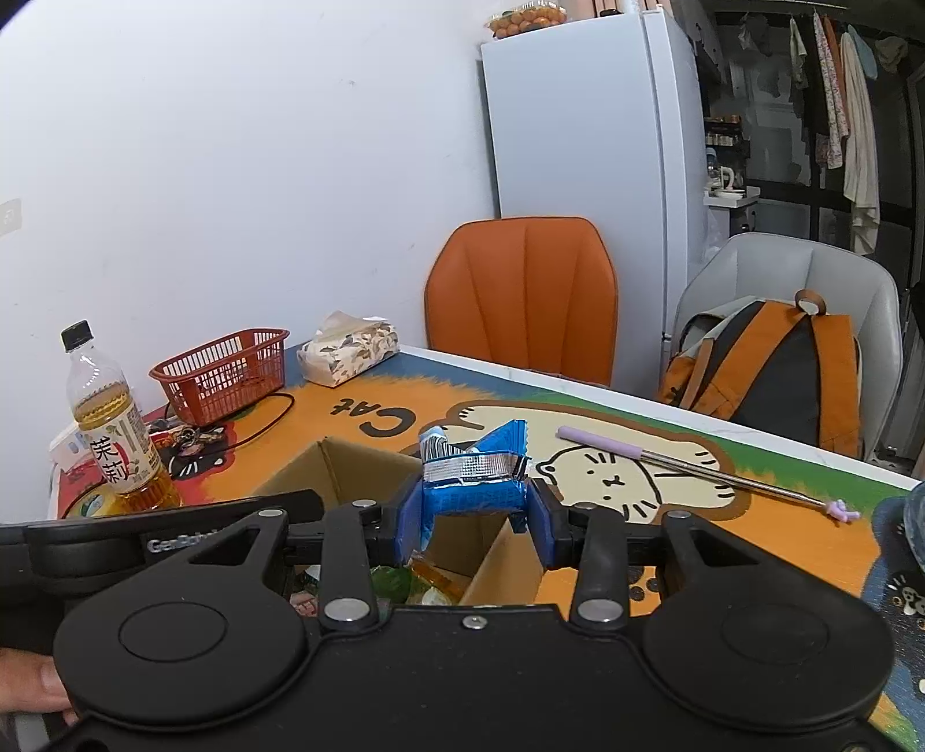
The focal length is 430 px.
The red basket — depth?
0.528 m

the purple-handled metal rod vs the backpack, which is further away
The backpack

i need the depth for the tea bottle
0.278 m

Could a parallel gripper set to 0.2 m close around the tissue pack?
Yes

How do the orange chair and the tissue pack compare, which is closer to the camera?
The tissue pack

